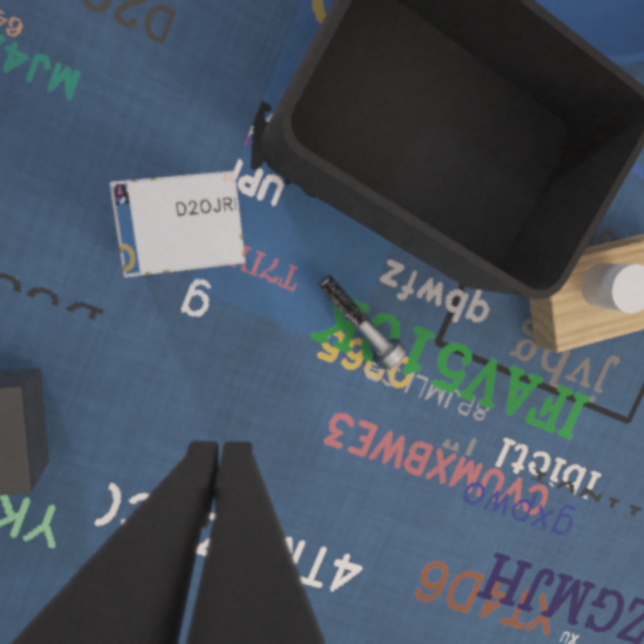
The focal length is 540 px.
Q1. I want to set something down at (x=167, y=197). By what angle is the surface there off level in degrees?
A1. 0°

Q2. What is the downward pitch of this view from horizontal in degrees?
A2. 73°

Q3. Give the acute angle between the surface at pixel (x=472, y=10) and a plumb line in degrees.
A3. 0°

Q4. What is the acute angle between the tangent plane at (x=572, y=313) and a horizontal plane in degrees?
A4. 0°

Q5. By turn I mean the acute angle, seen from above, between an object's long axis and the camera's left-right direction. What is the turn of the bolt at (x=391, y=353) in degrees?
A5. 48°

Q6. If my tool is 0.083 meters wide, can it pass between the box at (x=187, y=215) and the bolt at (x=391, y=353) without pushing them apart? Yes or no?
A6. no

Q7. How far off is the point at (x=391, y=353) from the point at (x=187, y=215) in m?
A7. 0.117 meters

